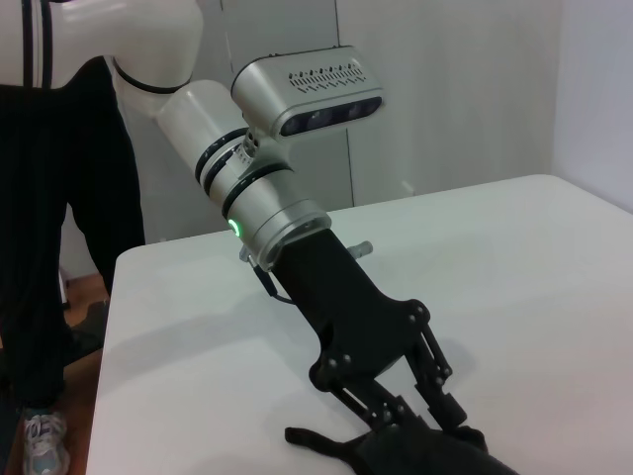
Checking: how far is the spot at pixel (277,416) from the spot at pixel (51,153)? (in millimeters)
1020
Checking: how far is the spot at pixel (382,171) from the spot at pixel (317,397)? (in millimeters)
1446
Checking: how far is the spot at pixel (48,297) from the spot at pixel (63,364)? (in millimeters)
255
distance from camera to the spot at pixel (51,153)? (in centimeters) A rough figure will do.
126
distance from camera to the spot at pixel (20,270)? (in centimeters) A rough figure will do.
134
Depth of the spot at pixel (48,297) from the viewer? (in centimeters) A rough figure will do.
142
